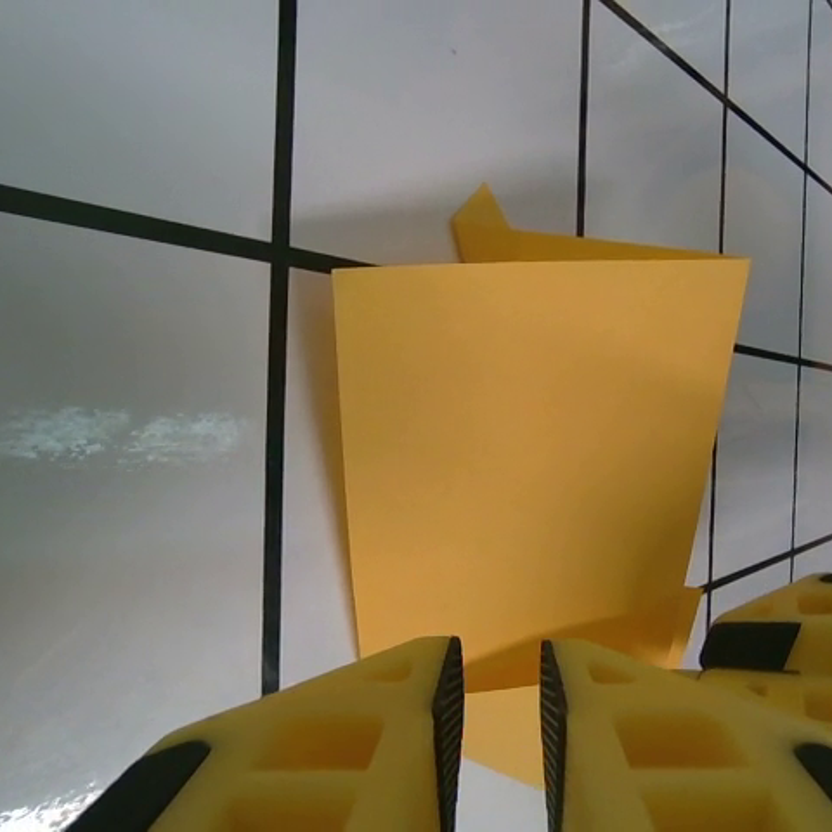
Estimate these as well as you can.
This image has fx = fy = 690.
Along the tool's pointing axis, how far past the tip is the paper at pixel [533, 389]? 6.9 cm
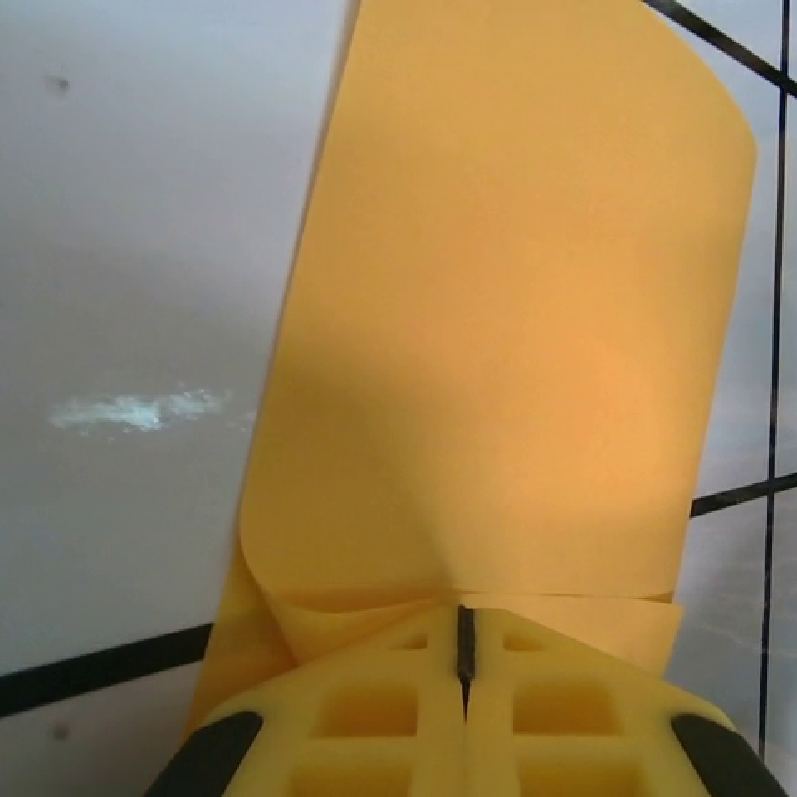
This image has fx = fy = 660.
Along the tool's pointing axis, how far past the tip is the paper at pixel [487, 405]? 2.0 cm
